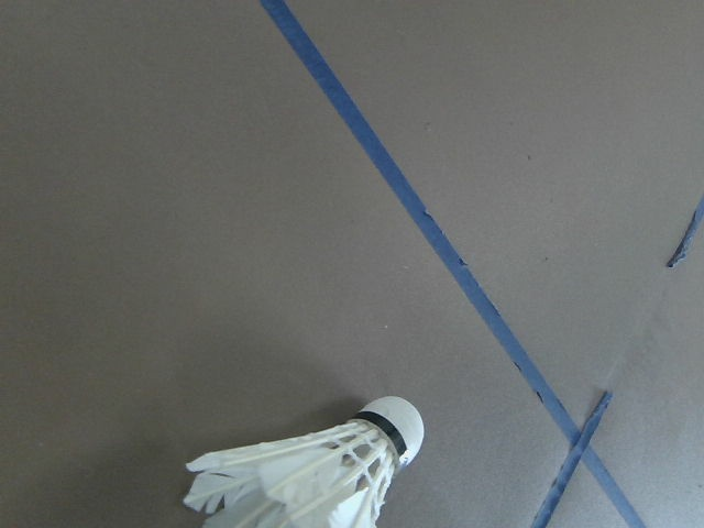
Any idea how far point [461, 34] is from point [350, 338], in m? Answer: 0.166m
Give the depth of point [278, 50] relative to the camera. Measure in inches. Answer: 8.3in
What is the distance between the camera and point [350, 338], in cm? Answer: 22.3cm
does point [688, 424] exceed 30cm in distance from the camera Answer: Yes
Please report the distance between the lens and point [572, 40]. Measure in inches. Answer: 12.5in
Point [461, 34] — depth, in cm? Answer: 26.5cm
